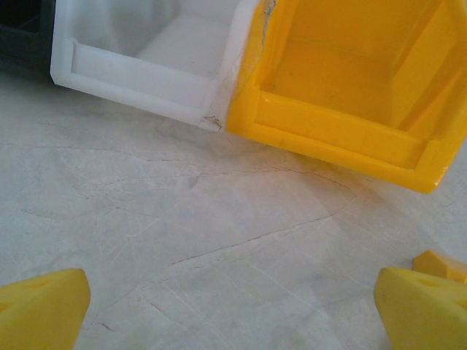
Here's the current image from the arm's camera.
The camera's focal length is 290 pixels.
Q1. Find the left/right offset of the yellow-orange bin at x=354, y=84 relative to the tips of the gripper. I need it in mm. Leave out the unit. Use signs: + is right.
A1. +107

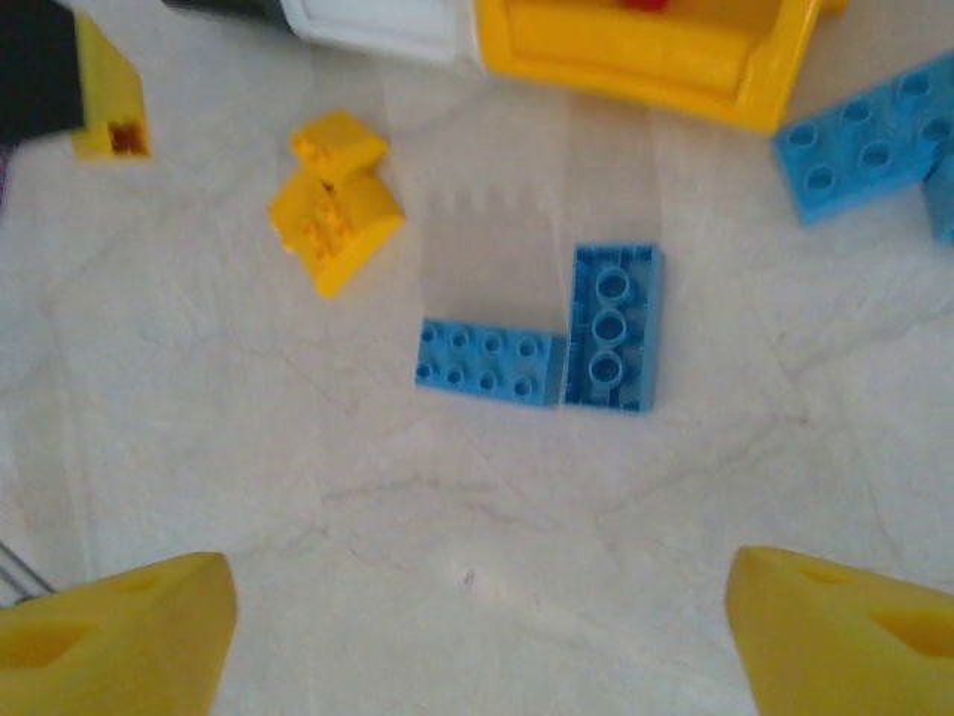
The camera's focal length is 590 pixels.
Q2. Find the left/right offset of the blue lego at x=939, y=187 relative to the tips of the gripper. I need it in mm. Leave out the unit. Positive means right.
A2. +144

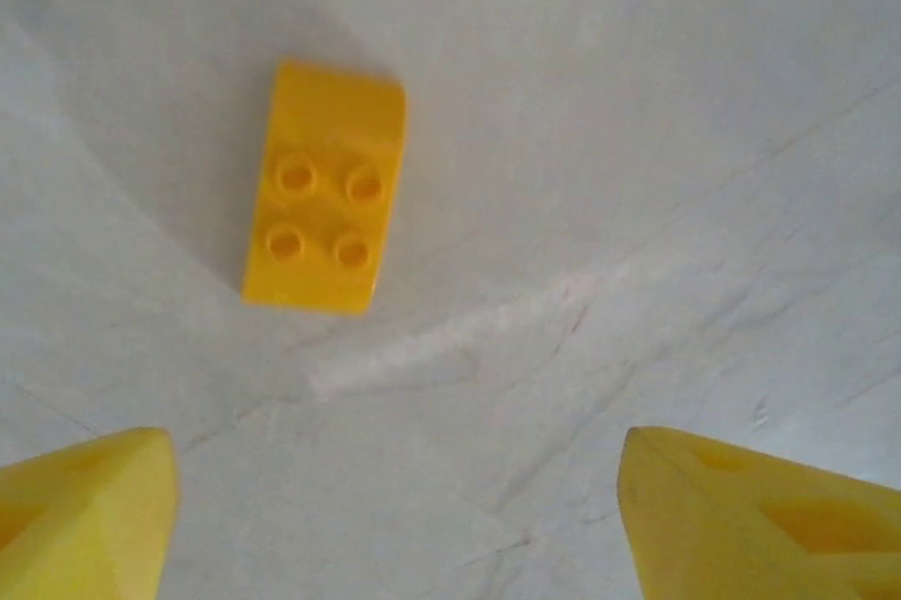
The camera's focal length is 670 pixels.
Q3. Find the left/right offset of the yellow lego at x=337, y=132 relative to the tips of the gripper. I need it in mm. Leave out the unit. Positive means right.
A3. -13

